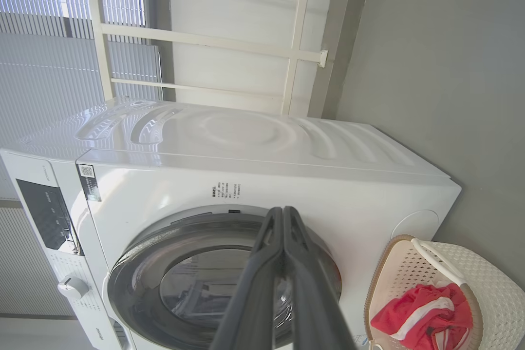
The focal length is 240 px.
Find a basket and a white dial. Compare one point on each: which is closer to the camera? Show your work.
Basket: pixel (506, 320), depth ≈ 27.5 cm
White dial: pixel (73, 288), depth ≈ 43.6 cm
Comparison: 27.5 < 43.6
Closer: basket
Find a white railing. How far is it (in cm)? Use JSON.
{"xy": [215, 42], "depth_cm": 96.2}
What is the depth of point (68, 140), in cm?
38.1
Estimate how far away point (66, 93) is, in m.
1.04
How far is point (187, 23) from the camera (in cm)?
95.7
